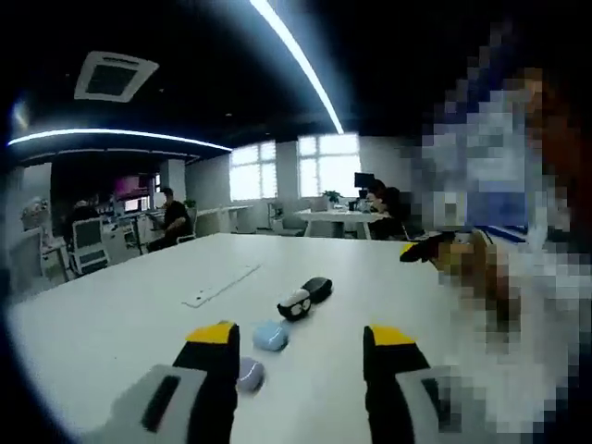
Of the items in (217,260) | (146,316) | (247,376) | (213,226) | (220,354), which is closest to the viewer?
(220,354)

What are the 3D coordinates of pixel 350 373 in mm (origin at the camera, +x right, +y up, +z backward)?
(65, -181, -203)

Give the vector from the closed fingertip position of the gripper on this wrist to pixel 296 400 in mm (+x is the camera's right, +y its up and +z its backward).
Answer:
(-2, -140, -41)

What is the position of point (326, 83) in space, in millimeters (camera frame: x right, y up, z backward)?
(419, 2407, -2404)

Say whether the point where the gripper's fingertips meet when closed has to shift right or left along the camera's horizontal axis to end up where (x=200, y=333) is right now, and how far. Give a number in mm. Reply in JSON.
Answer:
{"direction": "left", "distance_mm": 50}

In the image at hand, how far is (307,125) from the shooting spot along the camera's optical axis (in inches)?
171.92

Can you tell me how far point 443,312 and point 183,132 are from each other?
5.062 metres

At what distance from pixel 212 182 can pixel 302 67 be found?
200.51 inches

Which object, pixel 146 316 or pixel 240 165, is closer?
pixel 146 316

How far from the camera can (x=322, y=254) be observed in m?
0.720

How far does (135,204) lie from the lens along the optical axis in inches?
86.49

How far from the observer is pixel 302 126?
4417 mm

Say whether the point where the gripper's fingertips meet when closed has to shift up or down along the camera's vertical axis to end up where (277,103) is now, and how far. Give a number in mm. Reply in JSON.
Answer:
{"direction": "up", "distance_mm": 2532}

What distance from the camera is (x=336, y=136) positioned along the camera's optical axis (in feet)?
15.267

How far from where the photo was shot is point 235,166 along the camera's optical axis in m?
5.577

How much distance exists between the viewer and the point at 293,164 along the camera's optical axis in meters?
5.102

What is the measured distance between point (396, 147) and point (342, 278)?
4983 mm

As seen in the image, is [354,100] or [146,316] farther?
[354,100]

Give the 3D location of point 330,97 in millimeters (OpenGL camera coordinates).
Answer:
(540, 2469, -2851)

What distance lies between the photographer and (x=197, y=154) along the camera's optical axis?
209.95 inches

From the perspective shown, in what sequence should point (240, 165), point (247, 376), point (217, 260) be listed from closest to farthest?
1. point (247, 376)
2. point (217, 260)
3. point (240, 165)

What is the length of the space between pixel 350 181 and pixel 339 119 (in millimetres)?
1615

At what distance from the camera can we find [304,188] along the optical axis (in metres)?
5.130

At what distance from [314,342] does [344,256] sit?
45.3cm

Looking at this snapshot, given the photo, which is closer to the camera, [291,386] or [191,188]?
[291,386]

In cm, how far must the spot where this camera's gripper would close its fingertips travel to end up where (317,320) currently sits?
23.5

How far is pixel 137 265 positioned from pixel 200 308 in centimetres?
51.5
